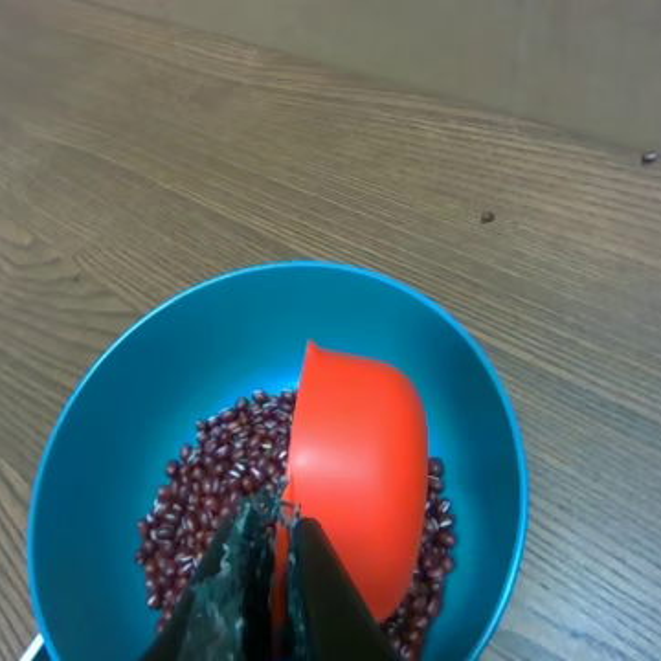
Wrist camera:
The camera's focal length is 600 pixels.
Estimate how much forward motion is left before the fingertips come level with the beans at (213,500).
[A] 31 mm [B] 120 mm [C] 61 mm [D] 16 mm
[B] 120 mm
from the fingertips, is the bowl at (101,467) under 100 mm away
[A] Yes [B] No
[B] No
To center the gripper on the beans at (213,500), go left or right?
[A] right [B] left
[B] left
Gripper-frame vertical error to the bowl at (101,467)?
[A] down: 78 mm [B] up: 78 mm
[A] down: 78 mm
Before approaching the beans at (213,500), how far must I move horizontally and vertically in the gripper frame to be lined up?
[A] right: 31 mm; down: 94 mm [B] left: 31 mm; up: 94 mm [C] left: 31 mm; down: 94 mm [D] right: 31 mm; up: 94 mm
[C] left: 31 mm; down: 94 mm
